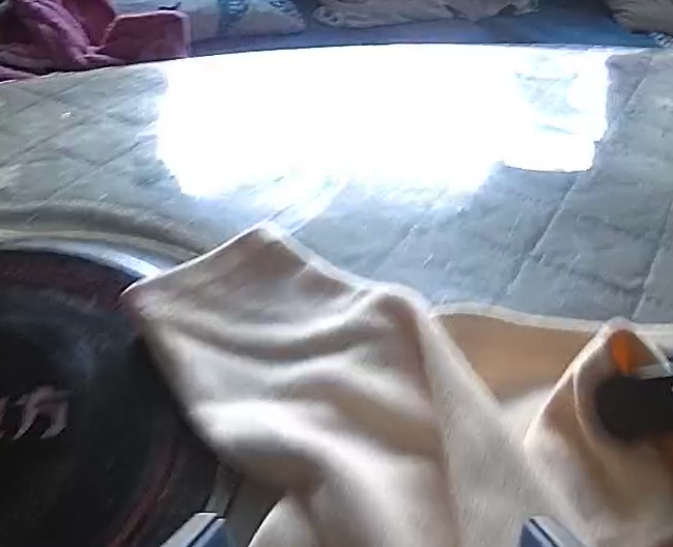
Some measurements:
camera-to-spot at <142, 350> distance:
29.1 cm
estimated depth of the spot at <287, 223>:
36.2 cm
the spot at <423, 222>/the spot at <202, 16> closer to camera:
the spot at <423, 222>
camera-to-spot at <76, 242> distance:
34.8 cm
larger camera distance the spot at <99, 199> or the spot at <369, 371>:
the spot at <99, 199>
